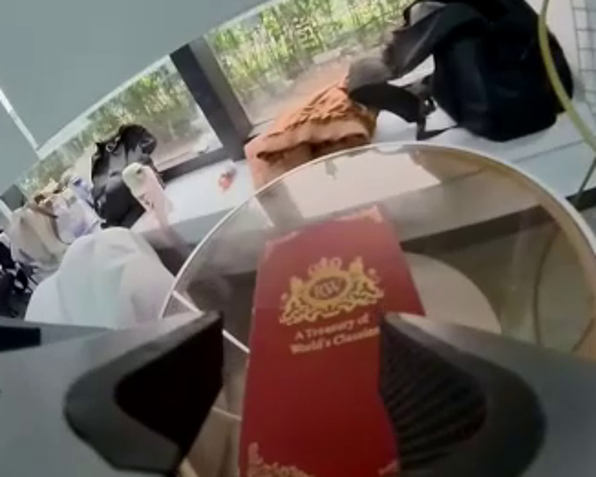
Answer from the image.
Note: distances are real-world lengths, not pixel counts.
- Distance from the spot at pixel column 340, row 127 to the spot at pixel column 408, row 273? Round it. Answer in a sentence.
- The direct distance between the spot at pixel column 408, row 273 and the spot at pixel column 340, row 127 works out to 0.39 m.
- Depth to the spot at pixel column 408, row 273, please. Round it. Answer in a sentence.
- The distance between the camera and the spot at pixel column 408, row 273 comes out to 0.26 m.
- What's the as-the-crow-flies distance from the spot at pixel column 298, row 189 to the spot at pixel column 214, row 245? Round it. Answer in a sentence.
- The distance from the spot at pixel column 298, row 189 to the spot at pixel column 214, row 245 is 0.20 m.
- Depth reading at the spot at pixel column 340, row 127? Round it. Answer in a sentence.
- The spot at pixel column 340, row 127 appears at a camera distance of 0.54 m.
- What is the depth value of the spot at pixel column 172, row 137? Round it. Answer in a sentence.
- The range from the camera to the spot at pixel column 172, row 137 is 1.01 m.
